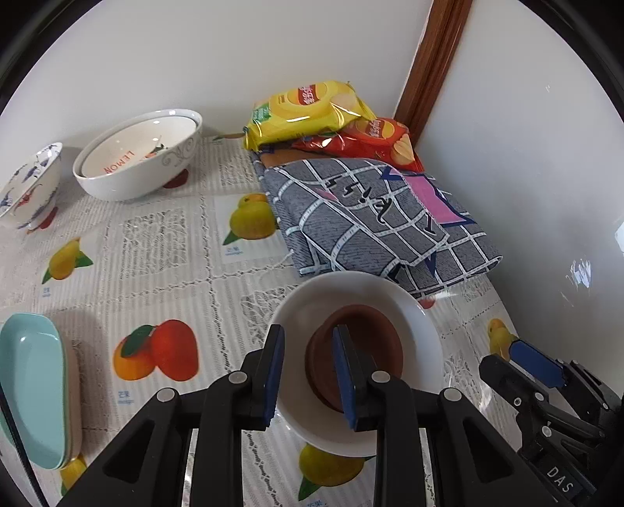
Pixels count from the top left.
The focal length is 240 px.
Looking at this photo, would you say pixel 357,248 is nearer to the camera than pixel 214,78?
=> yes
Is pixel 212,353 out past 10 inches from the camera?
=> no
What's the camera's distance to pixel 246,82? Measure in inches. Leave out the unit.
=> 12.2
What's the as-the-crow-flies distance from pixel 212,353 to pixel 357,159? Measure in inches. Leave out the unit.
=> 10.8
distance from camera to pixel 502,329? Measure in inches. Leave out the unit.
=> 9.2
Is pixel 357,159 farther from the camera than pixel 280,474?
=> yes
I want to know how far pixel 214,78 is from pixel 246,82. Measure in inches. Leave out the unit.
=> 2.2
